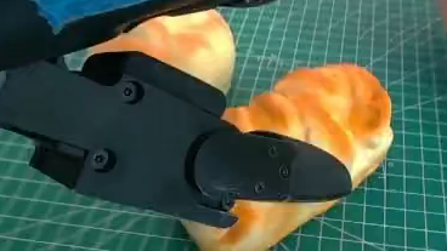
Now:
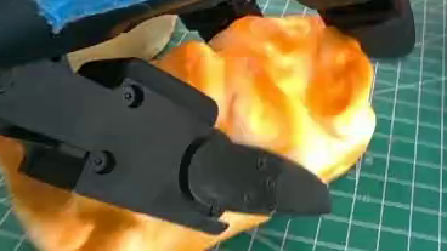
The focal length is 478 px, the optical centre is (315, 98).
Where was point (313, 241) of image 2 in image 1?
[362, 223]
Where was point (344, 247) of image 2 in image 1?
[383, 225]
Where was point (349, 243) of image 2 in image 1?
[386, 222]
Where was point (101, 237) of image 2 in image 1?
[245, 228]
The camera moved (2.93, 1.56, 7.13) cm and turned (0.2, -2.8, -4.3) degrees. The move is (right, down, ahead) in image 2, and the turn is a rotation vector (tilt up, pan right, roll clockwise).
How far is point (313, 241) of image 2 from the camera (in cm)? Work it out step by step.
In image 1: (362, 223)
Lens distortion: small
Without the rotation = (362, 223) rotated by (-0.2, 2.8, 4.3) degrees = (376, 230)
Parallax in x = 376 - 313 = 63 px
Pixels from centre = 376 - 315 = 61 px
Depth = (focal length * move right - pixels from centre * move ahead) / parallax = (478 * 2.93 - 61 * 7.13) / 63 = (1400.54 - 434.93) / 63 = 965.61 / 63 = 15.3 cm
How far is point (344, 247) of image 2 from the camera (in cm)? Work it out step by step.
In image 1: (383, 225)
Lens distortion: small
Without the rotation = (383, 225) rotated by (-0.2, 2.8, 4.3) degrees = (397, 233)
Parallax in x = 397 - 344 = 53 px
Pixels from centre = 397 - 315 = 82 px
Depth = (focal length * move right - pixels from centre * move ahead) / parallax = (478 * 2.93 - 82 * 7.13) / 53 = (1400.54 - 584.66) / 53 = 815.88 / 53 = 15.4 cm
